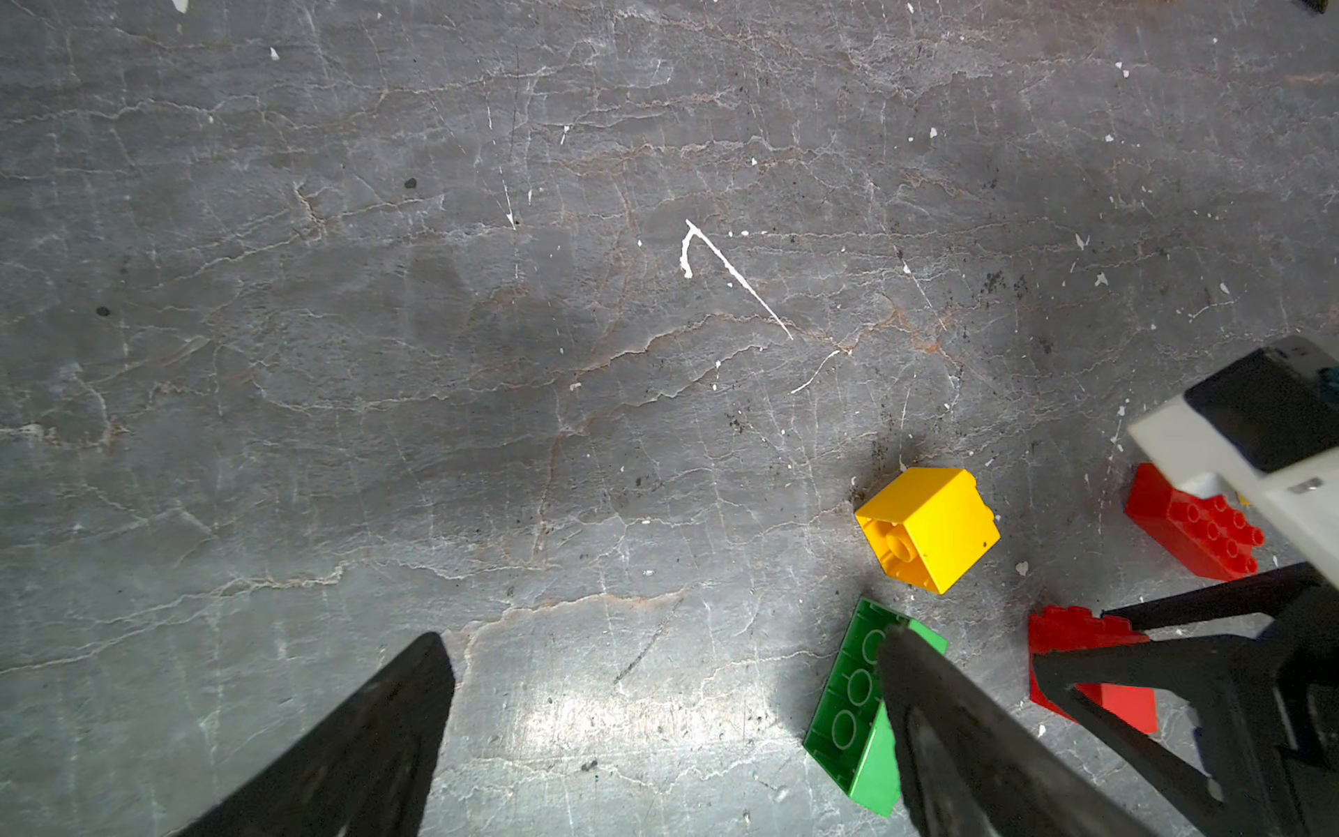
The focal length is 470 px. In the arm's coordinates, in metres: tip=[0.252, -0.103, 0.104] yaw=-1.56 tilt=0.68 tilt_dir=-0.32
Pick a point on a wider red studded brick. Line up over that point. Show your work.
Wider red studded brick: at (1201, 530)
Going straight down, the gripper lands at: (607, 579)
Gap right in the picture ≈ 0.300 m
Gap up in the picture ≈ 0.012 m
Picture right, in the arm's axes = (cos(yaw), sin(yaw)) = (cos(-1.56), sin(-1.56)) = (0.011, -1.000)
Picture up, in the arm's axes = (-sin(yaw), cos(yaw)) = (1.000, 0.011)
Move = gap right × picture right + gap up × picture up = 0.300 × (0.011, -1.000) + 0.012 × (1.000, 0.011) = (0.015, -0.300) m
Goal = tip + move = (0.252, -0.103) + (0.015, -0.300) = (0.267, -0.403) m
Distance to move = √(0.015² + (-0.300)²) = 0.300 m
Lined up to begin with (within 0.02 m)? 0.300 ≥ 0.02, so no
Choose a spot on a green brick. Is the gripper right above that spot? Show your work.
Green brick: at (848, 742)
Going straight down, the gripper lands at: (607, 579)
Gap right in the picture ≈ 0.090 m
Gap up in the picture ≈ -0.057 m
Picture right, in the arm's axes = (cos(yaw), sin(yaw)) = (cos(-1.56), sin(-1.56)) = (0.011, -1.000)
Picture up, in the arm's axes = (-sin(yaw), cos(yaw)) = (1.000, 0.011)
Move = gap right × picture right + gap up × picture up = 0.090 × (0.011, -1.000) + (-0.057) × (1.000, 0.011) = (-0.056, -0.091) m
Goal = tip + move = (0.252, -0.103) + (-0.056, -0.091) = (0.196, -0.194) m
Distance to move = √((-0.056)² + (-0.091)²) = 0.107 m
Lined up (within 0.02 m)? 0.107 ≥ 0.02, so no
